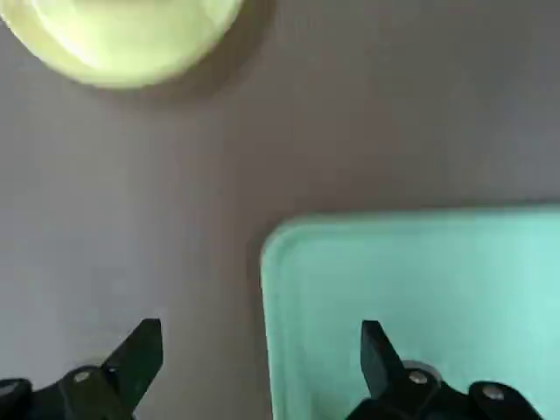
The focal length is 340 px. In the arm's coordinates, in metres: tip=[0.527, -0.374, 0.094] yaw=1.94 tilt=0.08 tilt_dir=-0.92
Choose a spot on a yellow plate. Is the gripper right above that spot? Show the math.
Yellow plate: at (121, 44)
Spot straight below the gripper: (281, 265)
Gap right in the picture ≈ -0.111 m
Gap up in the picture ≈ 0.157 m
Picture right, in the arm's axes = (cos(yaw), sin(yaw)) = (cos(1.94), sin(1.94)) = (-0.361, 0.933)
Picture up, in the arm's axes = (-sin(yaw), cos(yaw)) = (-0.933, -0.361)
Move = gap right × picture right + gap up × picture up = -0.111 × (-0.361, 0.933) + 0.157 × (-0.933, -0.361) = (-0.106, -0.160) m
Goal = tip + move = (0.527, -0.374) + (-0.106, -0.160) = (0.421, -0.534) m
Length of the move = √((-0.106)² + (-0.160)²) = 0.192 m
Lined up (within 0.02 m)? 0.192 ≥ 0.02, so no
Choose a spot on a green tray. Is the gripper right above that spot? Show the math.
Green tray: at (459, 284)
Spot straight below the gripper: (281, 265)
Gap right in the picture ≈ 0.125 m
Gap up in the picture ≈ -0.012 m
Picture right, in the arm's axes = (cos(yaw), sin(yaw)) = (cos(1.94), sin(1.94)) = (-0.361, 0.933)
Picture up, in the arm's axes = (-sin(yaw), cos(yaw)) = (-0.933, -0.361)
Move = gap right × picture right + gap up × picture up = 0.125 × (-0.361, 0.933) + (-0.012) × (-0.933, -0.361) = (-0.034, 0.121) m
Goal = tip + move = (0.527, -0.374) + (-0.034, 0.121) = (0.493, -0.253) m
Length of the move = √((-0.034)² + 0.121²) = 0.126 m
Lined up (within 0.02 m)? 0.126 ≥ 0.02, so no
